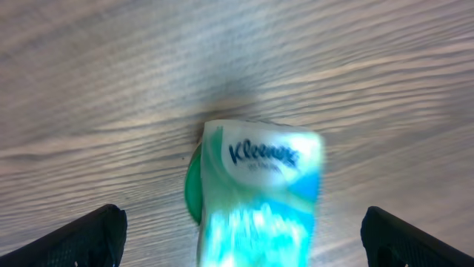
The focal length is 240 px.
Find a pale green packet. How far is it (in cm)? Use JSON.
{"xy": [261, 166], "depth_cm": 10.0}
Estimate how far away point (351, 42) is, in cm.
20.3
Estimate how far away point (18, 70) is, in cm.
19.0
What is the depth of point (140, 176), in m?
0.211
